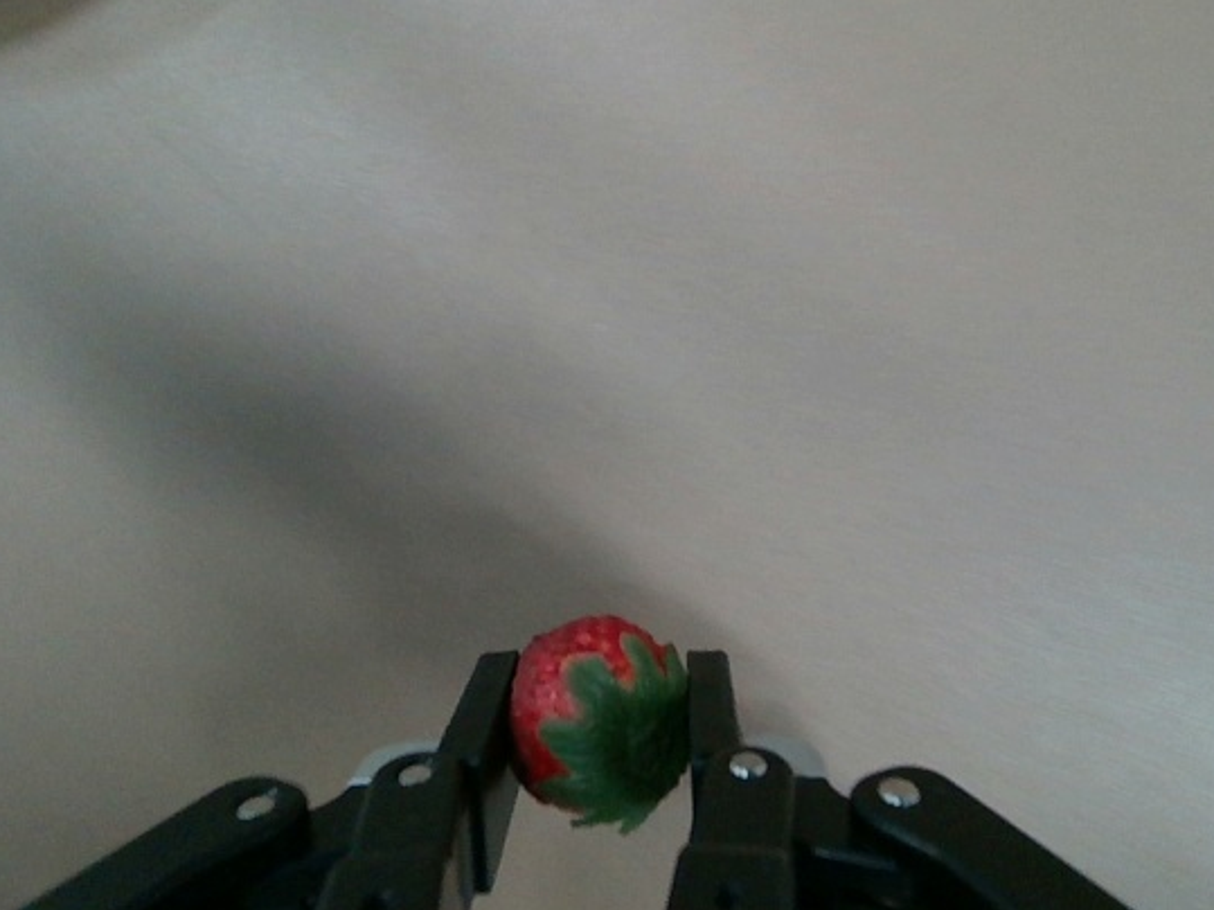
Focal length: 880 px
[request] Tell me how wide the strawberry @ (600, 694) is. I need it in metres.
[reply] 0.027 m
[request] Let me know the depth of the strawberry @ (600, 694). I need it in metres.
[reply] 0.131 m
